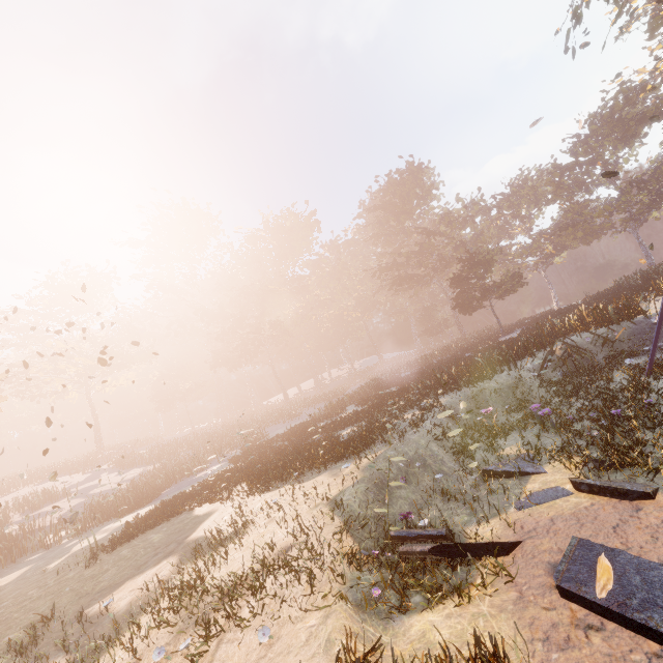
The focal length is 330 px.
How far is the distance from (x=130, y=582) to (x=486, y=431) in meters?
11.8

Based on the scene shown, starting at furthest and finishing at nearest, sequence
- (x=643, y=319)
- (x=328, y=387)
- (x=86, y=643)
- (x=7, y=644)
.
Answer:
(x=328, y=387) > (x=643, y=319) > (x=7, y=644) > (x=86, y=643)

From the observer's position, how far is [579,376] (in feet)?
42.1

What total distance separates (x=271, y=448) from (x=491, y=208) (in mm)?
42431

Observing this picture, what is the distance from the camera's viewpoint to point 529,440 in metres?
9.25

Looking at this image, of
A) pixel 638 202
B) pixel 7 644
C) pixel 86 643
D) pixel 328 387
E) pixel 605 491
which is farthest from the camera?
pixel 328 387

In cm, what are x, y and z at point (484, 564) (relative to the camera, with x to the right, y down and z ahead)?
(249, 379, 540)

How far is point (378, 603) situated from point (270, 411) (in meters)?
44.3

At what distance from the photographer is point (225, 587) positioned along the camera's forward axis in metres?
6.70

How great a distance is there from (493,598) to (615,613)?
146 cm

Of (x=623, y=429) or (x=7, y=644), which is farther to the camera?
(x=7, y=644)

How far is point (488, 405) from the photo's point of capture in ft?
42.3

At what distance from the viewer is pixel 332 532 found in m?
6.85

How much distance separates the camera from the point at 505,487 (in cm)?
709

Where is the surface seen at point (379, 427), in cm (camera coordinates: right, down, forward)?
(194, 386, 1334)

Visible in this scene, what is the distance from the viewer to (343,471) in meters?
9.98

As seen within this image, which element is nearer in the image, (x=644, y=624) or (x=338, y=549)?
(x=644, y=624)

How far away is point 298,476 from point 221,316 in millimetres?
44035

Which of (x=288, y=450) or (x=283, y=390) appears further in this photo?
(x=283, y=390)

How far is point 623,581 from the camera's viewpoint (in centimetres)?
406

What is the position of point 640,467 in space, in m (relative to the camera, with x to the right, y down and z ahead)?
(5.66, 2.49, 6.07)

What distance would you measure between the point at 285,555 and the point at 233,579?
1167 millimetres

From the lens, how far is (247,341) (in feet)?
178
